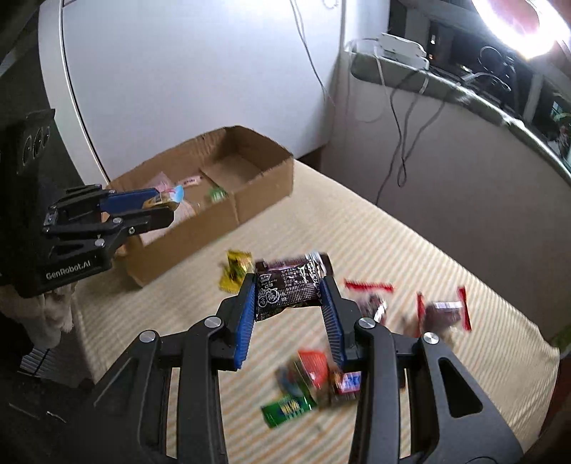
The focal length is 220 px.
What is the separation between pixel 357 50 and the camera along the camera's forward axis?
1.496ft

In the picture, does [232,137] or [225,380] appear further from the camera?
[232,137]

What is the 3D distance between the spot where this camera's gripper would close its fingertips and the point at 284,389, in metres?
0.114

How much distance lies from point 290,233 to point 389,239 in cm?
13.3

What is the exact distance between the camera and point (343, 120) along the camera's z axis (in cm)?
60.6

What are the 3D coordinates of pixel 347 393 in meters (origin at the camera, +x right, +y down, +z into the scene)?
(0.051, 0.142, 0.140)

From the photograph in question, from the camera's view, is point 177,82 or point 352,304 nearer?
point 352,304

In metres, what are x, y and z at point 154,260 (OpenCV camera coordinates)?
(-0.143, 0.038, 0.205)

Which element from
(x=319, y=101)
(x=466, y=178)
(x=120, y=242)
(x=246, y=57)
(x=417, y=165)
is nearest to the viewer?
(x=120, y=242)

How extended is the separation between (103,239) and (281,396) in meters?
0.187

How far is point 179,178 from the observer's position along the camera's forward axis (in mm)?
343

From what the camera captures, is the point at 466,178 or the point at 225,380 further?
the point at 466,178

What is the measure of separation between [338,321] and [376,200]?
0.660 m

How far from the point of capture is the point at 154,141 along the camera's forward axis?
12.23 inches

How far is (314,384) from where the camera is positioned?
14.7 centimetres

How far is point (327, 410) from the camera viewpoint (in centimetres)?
14.3

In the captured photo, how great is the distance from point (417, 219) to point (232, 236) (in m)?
0.553

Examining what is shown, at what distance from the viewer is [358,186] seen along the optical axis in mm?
704

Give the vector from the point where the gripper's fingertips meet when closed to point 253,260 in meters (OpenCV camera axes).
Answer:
(-0.041, 0.004, 0.122)

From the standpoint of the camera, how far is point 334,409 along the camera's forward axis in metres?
0.143

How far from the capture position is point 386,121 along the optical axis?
1.656 feet

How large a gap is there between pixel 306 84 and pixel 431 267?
1.641 feet

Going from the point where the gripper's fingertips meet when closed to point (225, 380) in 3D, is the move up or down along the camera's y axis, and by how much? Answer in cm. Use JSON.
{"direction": "down", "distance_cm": 10.7}

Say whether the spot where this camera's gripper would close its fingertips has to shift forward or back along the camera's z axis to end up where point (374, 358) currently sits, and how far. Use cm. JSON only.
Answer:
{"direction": "back", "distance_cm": 7.1}

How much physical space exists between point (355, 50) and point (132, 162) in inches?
24.79

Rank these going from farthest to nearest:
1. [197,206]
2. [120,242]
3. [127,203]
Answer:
[197,206] → [127,203] → [120,242]

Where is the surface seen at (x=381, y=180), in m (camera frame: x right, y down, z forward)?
(0.288, -0.138, 0.620)
